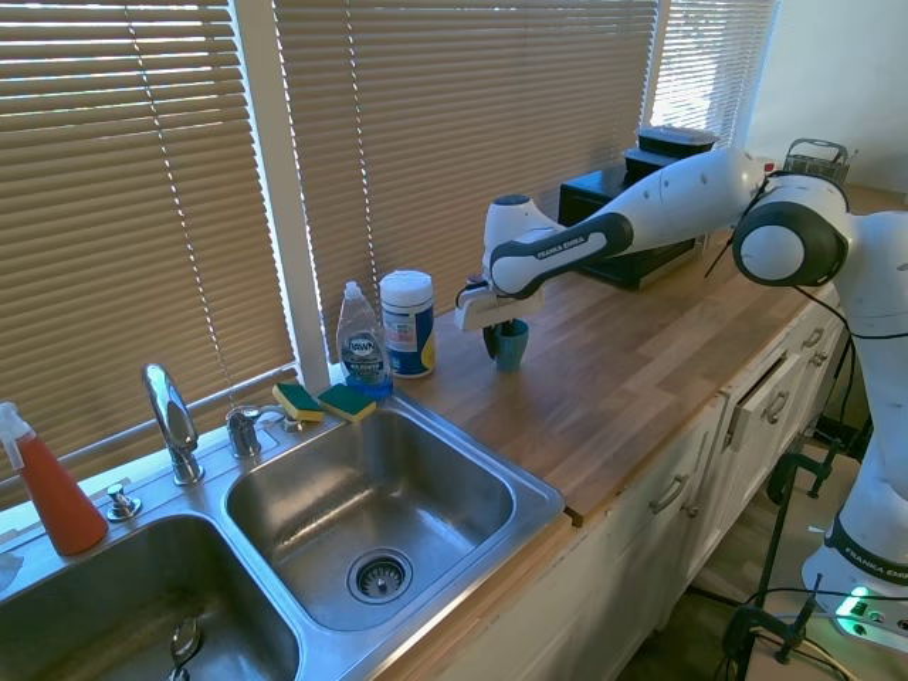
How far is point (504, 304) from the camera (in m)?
1.122
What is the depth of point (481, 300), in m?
1.083
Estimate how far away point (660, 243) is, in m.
0.825
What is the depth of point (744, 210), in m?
0.745
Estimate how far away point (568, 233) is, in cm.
85.3
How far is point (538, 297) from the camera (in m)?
1.157
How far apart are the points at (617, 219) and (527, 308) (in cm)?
37.5
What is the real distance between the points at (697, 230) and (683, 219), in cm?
2.9
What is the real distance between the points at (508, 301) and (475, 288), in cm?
8.3
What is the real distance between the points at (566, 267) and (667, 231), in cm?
15.2
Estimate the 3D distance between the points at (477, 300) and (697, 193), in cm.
44.4
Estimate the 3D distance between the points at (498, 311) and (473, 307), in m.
0.066
